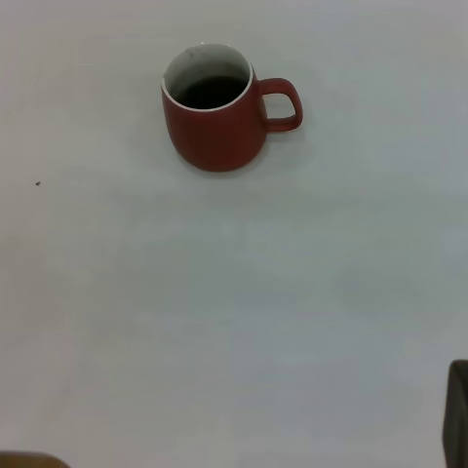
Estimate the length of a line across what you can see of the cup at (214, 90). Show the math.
True span ≈ 11.1 cm
Endpoints: (186, 50), (258, 151)
Span in the image = √((258 - 186)² + (151 - 50)²) = 124 px
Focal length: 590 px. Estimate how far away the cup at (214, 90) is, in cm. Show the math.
Distance from the camera = focal length × true span / span in the image = 590 × 11.1 / 124 = 52.8 cm
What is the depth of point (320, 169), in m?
0.58
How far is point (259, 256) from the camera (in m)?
0.53
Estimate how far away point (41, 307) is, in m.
0.51
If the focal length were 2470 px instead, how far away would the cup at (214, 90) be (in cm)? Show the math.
Distance from the camera = focal length × true span / span in the image = 2470 × 11.1 / 124 = 221.1 cm
